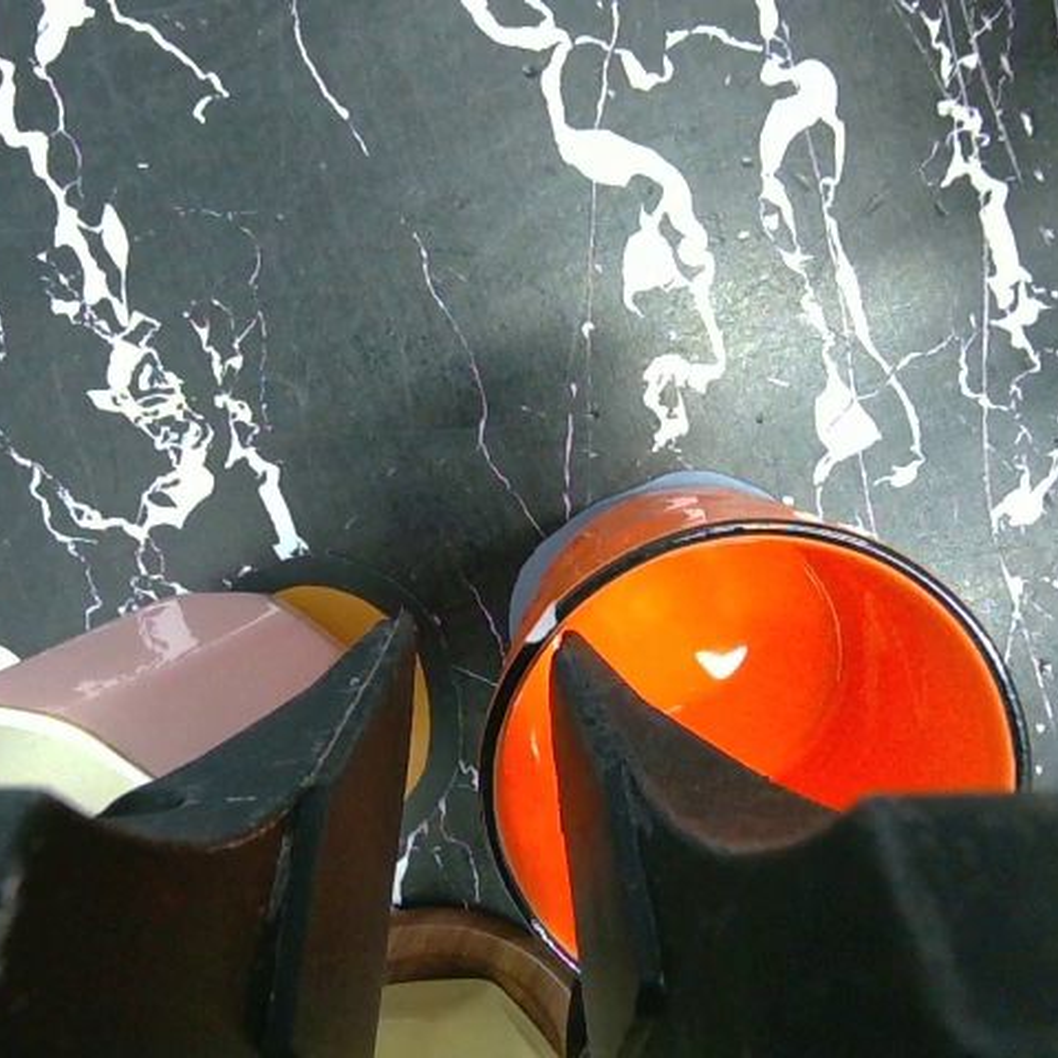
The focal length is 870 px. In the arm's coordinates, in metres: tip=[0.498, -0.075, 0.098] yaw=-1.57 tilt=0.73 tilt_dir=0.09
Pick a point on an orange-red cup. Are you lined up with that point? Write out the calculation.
Orange-red cup: pixel (781, 633)
Spot straight below the gripper: (509, 564)
Error right in the image ~ 0.067 m
Error up in the image ~ -0.014 m
Image right, in the arm's axes = (cos(yaw), sin(yaw)) = (cos(-1.57), sin(-1.57)) = (0.001, -1.000)
Image up, in the arm's axes = (-sin(yaw), cos(yaw)) = (1.000, 0.001)
Move = error right * image right + error up * image up = 0.067 * (0.001, -1.000) + (-0.014) * (1.000, 0.001) = (-0.014, -0.067) m
Target = tip + move = (0.498, -0.075) + (-0.014, -0.067) = (0.484, -0.142) m
Length of the move = sqrt((-0.014)**2 + (-0.067)**2) = 0.068 m
Lined up (within 0.02 m)? 0.068 >= 0.02, so no
